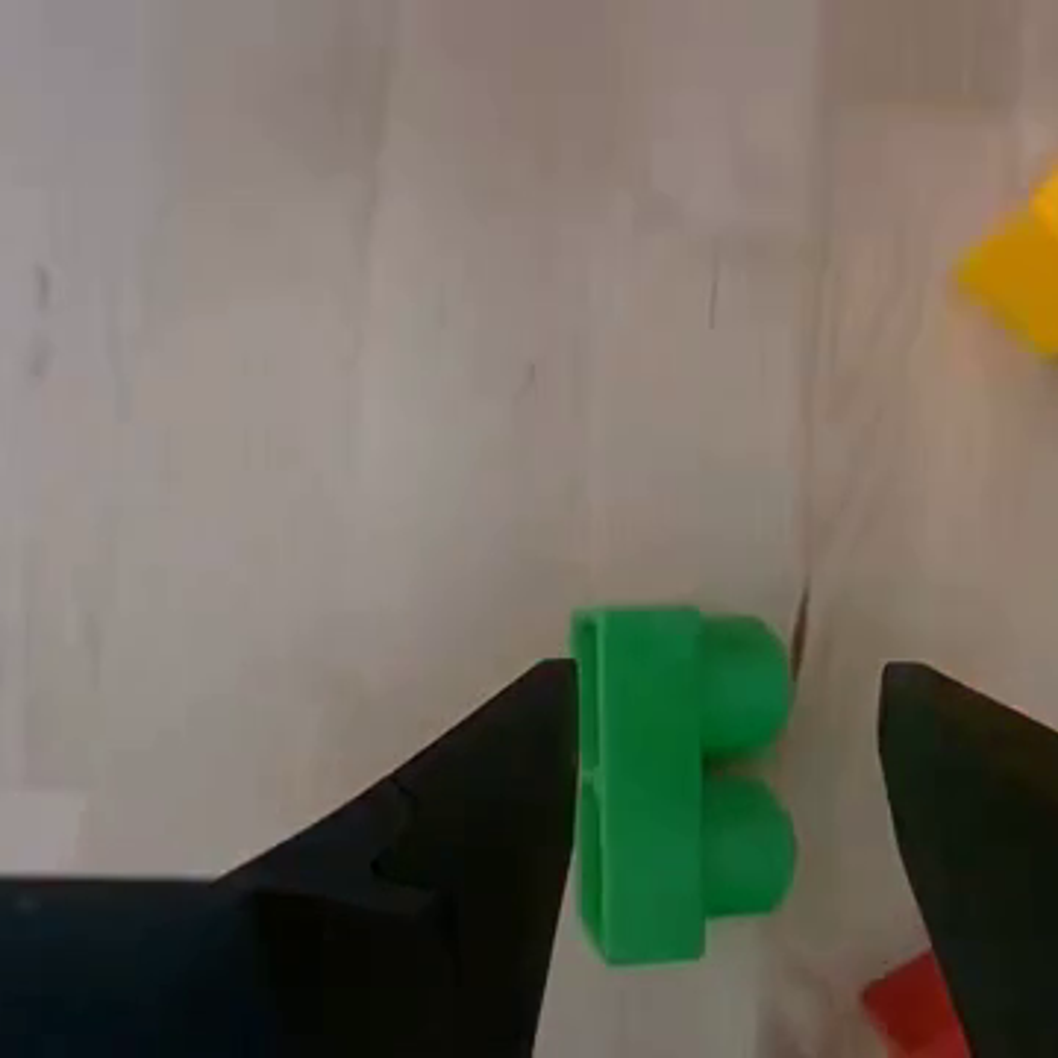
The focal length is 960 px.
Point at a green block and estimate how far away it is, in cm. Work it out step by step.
Location: (686, 689)
Edges: (680, 610), (689, 959)
Apparent span = √((689 − 680)² + (959 − 610)²) = 349 px
Real span ≈ 6.1 cm
Depth = focal length × real span ÷ apparent span = 960 × 6.1 ÷ 349 = 16.8 cm
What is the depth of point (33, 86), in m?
0.197
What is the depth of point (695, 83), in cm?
20.9
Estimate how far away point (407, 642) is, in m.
0.197
